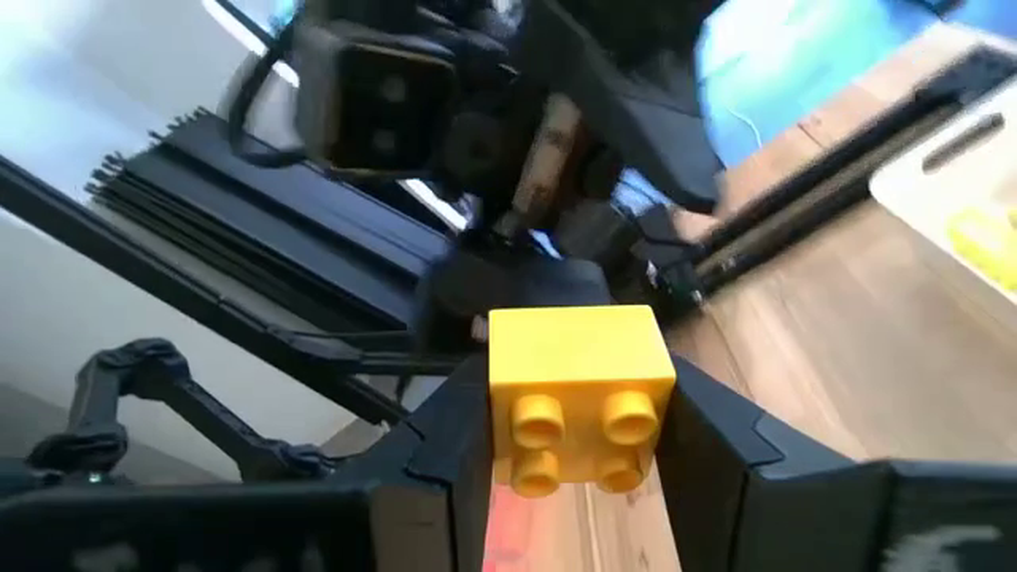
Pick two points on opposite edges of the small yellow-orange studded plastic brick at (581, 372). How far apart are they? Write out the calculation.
Real size: about 3.5 cm
Edges: (579, 306), (585, 480)
Apparent size = sqrt((585 - 579)^2 + (480 - 306)^2) = 174 px
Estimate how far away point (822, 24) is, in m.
2.223
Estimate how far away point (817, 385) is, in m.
0.415
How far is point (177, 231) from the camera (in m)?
2.630
